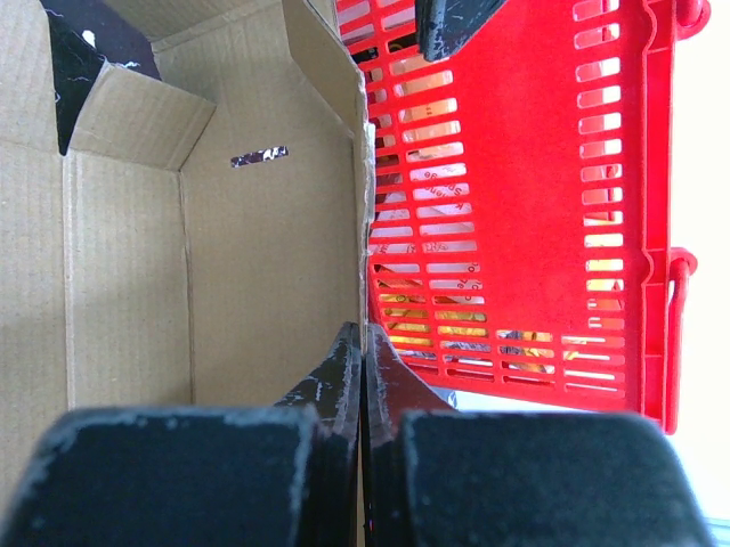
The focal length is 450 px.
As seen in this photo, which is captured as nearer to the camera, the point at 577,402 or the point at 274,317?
the point at 274,317

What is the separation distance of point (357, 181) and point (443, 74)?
0.198 metres

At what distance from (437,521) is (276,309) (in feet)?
0.505

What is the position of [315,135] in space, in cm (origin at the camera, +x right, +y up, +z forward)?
(-2.1, 5.4, 16.9)

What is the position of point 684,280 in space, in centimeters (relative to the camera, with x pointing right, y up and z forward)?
(19.9, -0.2, 27.9)

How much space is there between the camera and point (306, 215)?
0.172 meters

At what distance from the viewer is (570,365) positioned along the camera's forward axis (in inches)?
13.85

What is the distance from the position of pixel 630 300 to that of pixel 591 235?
53 mm

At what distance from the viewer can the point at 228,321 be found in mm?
187

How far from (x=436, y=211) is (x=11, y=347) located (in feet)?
0.891

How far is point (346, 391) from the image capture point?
8.9 cm

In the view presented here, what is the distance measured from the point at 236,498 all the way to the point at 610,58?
306mm

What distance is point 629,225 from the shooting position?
0.287 m

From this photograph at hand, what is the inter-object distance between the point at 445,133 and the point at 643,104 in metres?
0.123

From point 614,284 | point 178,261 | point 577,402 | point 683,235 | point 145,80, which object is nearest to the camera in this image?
point 145,80

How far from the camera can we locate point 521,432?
3.3 centimetres

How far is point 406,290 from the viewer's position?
38.6 cm

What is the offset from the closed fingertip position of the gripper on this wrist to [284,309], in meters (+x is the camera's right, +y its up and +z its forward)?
(-0.032, 0.007, 0.027)

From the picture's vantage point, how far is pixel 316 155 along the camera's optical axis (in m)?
0.170

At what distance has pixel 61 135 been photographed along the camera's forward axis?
16.3 centimetres

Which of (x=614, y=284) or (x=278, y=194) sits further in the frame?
(x=614, y=284)

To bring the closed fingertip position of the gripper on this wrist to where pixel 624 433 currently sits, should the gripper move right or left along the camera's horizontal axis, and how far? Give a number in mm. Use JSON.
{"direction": "right", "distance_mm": 21}

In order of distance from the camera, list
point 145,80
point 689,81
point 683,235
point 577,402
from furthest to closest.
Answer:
point 683,235, point 689,81, point 577,402, point 145,80

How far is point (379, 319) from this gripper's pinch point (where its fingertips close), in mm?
258

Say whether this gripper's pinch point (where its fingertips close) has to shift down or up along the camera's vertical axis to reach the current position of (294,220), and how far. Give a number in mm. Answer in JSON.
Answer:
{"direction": "up", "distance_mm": 42}

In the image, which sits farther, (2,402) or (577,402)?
(577,402)

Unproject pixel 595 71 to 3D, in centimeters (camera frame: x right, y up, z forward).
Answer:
(13.4, 12.3, 26.2)
